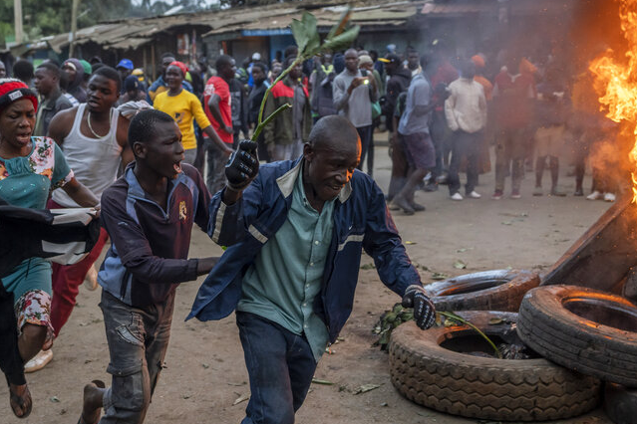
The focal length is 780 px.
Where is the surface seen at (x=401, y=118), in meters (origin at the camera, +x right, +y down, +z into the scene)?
(1.21, -1.37, 11.59)

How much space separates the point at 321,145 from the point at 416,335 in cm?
253

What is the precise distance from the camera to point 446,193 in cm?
1368

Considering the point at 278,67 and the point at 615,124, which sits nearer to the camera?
the point at 615,124

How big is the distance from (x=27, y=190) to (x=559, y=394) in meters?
3.34

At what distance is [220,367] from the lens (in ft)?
18.9

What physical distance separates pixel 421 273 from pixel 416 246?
1343mm

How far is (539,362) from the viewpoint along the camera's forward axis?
488 cm

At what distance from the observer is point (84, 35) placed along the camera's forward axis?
32038 millimetres

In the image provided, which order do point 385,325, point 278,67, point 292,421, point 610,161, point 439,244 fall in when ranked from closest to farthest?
point 292,421, point 385,325, point 439,244, point 610,161, point 278,67

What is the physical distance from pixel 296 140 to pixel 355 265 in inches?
308

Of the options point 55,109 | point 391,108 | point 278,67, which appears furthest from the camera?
point 278,67

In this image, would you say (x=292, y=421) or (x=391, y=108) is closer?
(x=292, y=421)

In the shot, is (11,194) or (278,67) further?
(278,67)

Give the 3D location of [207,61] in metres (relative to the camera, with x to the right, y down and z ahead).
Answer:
(-3.89, -5.30, 27.07)

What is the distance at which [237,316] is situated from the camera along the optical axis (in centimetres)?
357

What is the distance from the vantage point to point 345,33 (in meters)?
3.32

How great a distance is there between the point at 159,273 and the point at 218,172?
26.4 feet

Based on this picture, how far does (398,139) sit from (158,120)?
8.56 metres

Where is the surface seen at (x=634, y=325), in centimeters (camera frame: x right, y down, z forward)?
(218, 79, 558)

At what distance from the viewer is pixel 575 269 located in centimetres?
633

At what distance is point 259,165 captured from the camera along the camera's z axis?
130 inches

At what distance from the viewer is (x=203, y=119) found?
957 centimetres
